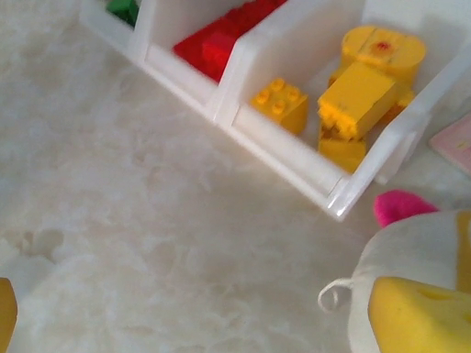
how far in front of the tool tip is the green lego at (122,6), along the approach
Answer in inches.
Close to 14.8 in.
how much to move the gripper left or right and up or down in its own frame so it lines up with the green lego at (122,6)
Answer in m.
Shift 0.077 m to the left and 0.051 m up.
